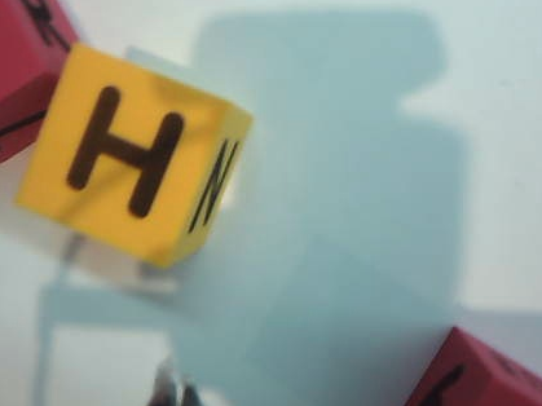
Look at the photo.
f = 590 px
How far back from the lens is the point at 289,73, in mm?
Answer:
207 mm
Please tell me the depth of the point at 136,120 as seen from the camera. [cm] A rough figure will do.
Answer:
16 cm
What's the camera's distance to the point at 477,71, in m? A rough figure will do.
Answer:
0.20 m
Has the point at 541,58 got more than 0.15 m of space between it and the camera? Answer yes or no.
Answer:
Yes
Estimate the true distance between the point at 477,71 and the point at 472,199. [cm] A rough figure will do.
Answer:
4 cm
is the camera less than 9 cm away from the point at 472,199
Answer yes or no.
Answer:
No
